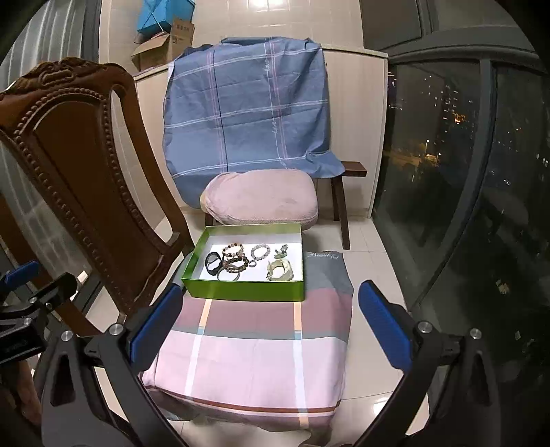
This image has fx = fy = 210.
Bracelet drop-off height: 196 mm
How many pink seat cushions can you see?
One
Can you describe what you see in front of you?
Blue-tipped gripper fingers are in front of an open box of jewelry on a striped cloth, with a carved wooden chair back on the left, a draped blue plaid cloth behind and dark windows on the right.
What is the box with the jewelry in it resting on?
It is resting on a striped cloth.
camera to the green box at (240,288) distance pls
Roughly 43.3 centimetres
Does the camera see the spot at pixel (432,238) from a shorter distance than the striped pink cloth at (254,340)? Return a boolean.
False
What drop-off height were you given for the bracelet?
196 mm
